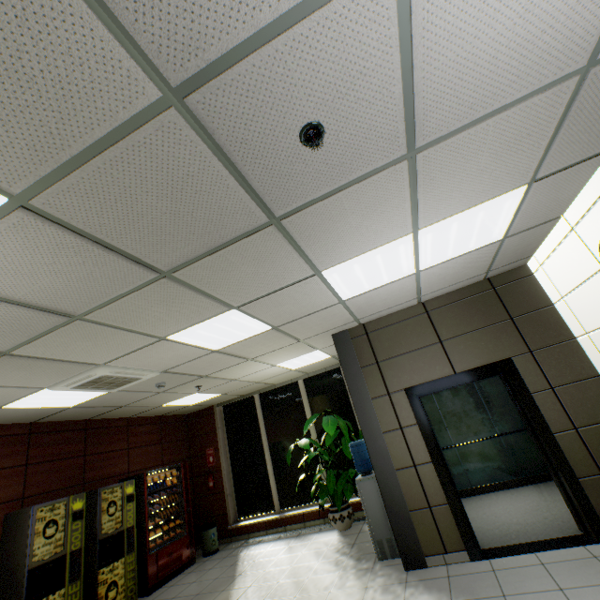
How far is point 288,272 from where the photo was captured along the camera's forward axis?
2889 millimetres

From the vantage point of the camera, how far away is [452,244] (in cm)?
324

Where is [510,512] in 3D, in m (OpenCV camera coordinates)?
(3.28, 3.31, 4.67)

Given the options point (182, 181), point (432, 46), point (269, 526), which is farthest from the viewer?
point (269, 526)

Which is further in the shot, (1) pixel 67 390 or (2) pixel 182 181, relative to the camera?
(1) pixel 67 390

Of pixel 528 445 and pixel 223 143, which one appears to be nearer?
pixel 223 143

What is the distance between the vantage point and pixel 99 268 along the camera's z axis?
2.16 metres

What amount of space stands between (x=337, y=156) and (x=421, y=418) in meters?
3.91

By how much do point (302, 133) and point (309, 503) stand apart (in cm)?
800

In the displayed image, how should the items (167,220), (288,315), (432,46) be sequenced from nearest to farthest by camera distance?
(432,46) → (167,220) → (288,315)

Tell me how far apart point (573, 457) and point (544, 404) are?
63 centimetres

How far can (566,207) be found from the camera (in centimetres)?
314

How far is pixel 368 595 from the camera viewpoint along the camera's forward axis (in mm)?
3559

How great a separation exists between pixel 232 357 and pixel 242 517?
5.33 meters

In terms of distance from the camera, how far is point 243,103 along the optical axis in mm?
1387

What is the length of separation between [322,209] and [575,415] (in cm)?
418

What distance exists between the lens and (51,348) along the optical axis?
306 centimetres

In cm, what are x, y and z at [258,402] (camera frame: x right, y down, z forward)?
(-116, 286, 835)

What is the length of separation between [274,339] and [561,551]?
13.8 ft

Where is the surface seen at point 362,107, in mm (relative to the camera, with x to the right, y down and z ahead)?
(323, -997, 1553)

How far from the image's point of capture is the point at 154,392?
568 centimetres

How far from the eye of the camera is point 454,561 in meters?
3.74

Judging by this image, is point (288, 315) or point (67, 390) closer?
point (288, 315)
